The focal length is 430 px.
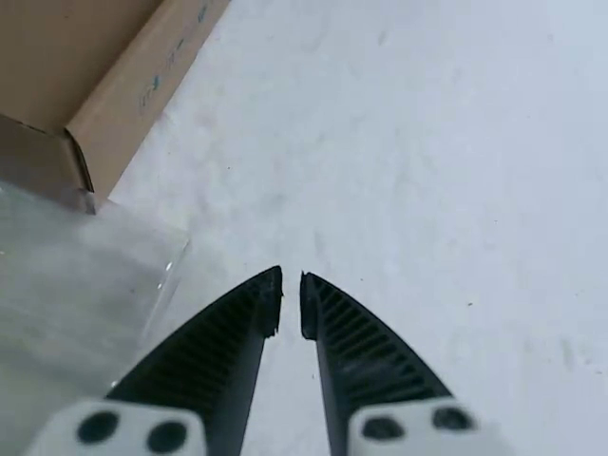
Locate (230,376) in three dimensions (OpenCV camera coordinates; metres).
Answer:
(-0.018, 0.032, 0.091)

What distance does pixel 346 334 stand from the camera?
105 mm

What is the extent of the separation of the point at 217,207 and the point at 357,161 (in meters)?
0.084

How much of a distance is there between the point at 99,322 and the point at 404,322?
0.137 m

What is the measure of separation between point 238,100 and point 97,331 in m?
0.139

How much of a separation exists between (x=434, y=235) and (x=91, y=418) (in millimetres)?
198

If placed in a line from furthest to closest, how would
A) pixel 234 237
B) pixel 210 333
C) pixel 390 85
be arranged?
pixel 390 85 → pixel 234 237 → pixel 210 333

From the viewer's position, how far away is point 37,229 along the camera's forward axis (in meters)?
0.171

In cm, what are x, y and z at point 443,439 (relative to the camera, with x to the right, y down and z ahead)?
(2.2, 3.6, 7.4)

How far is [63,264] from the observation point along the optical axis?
6.64 inches

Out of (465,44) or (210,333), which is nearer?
(210,333)

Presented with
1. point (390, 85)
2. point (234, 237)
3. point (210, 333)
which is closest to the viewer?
point (210, 333)

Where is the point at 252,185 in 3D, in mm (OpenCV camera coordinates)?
(-31, -22, 216)

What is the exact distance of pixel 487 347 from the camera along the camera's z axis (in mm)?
226

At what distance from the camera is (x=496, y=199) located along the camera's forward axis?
263mm

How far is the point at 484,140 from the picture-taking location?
0.914 feet

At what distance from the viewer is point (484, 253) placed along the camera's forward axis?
24.9 cm

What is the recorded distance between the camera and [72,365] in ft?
0.504

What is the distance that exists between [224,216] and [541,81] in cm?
27.1

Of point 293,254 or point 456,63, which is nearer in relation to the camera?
point 293,254

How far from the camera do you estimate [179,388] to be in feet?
0.283

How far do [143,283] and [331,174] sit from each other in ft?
0.359

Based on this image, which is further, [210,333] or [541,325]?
[541,325]
